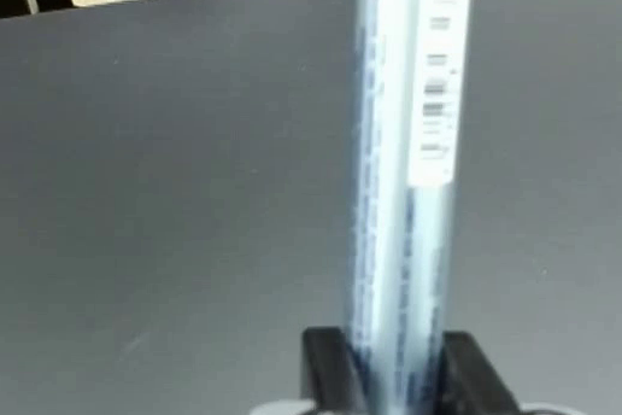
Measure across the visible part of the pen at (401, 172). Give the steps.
True size ≈ 1.7 cm
Endpoints: (356, 169), (456, 177)
Size in the image = sqrt((456 - 356)^2 + (177 - 169)^2) = 100 px
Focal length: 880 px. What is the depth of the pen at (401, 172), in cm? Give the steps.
Distance = focal length * true size / size in the image = 880 * 1.7 / 100 = 15.0 cm
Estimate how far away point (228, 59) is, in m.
0.402
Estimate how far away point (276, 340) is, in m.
0.329
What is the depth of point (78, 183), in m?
0.369
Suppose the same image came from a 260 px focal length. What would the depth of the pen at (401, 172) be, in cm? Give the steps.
Distance = focal length * true size / size in the image = 260 * 1.7 / 100 = 4.4 cm
